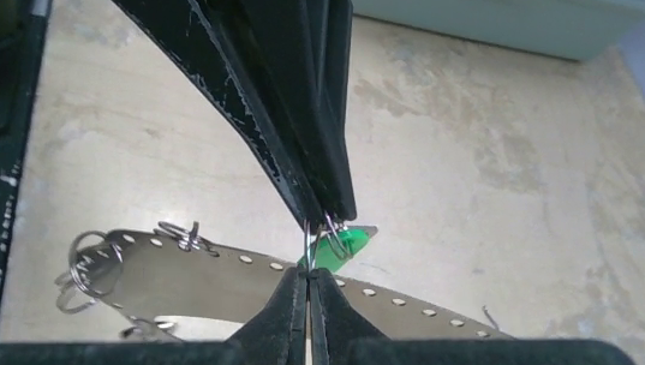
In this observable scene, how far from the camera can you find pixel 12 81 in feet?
1.345

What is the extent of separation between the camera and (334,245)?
165 mm

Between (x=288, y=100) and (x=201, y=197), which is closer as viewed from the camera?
(x=288, y=100)

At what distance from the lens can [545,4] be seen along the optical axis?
1.847 feet

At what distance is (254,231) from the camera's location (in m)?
0.420

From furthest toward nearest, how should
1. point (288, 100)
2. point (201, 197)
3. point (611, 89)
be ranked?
point (611, 89)
point (201, 197)
point (288, 100)

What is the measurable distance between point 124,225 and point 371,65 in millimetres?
305

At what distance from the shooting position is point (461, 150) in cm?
53.2

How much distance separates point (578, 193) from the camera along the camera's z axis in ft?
1.810

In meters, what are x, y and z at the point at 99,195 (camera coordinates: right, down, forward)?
(-0.171, 0.010, 0.396)

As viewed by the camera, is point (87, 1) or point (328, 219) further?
point (87, 1)

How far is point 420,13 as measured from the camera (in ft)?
1.884

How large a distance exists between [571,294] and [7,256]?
466 millimetres

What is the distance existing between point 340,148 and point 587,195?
483 mm

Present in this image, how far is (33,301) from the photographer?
0.345 m

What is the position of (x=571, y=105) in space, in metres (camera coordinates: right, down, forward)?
(0.299, -0.093, 0.626)

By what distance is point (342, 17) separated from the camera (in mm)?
178

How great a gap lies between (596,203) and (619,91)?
205mm

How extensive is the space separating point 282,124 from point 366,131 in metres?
0.369

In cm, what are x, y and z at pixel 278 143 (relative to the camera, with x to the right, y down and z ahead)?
(-1.3, -1.1, 14.7)

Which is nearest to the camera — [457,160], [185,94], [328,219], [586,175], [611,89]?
[328,219]

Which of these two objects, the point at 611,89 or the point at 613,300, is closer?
the point at 613,300

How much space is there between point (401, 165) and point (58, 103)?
307mm
